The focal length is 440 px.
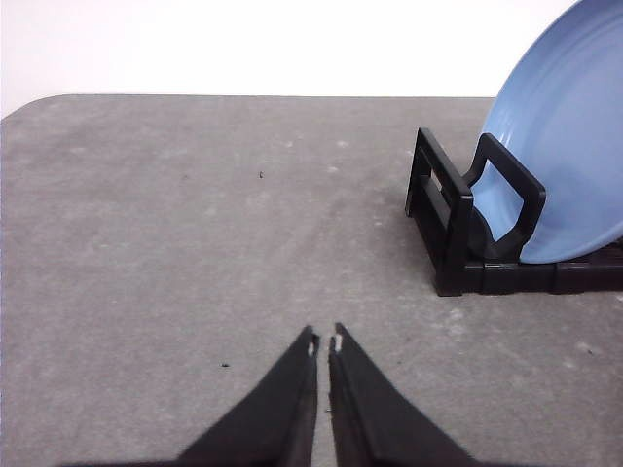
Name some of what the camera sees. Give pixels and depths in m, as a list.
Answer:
- black rack (458,234): 0.288 m

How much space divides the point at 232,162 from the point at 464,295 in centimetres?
29.1

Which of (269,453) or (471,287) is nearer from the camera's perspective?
(269,453)

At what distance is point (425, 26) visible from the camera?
649 millimetres

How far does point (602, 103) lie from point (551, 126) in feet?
0.14

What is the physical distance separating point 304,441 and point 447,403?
0.17 meters

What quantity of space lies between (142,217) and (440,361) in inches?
10.84

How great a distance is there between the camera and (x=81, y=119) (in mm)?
591

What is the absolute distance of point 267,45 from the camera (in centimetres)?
65.7

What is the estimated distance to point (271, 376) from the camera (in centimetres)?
9.5

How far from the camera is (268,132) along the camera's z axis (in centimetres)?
56.6

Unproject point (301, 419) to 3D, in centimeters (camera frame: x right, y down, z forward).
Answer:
(-0.4, 3.5, 8.3)

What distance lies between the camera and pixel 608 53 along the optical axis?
1.053 feet

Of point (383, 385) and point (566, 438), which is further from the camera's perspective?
point (566, 438)

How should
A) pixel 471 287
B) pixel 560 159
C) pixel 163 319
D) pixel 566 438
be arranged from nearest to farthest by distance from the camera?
pixel 566 438, pixel 163 319, pixel 471 287, pixel 560 159

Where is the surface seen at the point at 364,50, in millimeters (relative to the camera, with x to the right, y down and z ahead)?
(60, -274, 664)

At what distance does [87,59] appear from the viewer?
0.66m

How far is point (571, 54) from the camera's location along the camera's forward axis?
0.35 metres
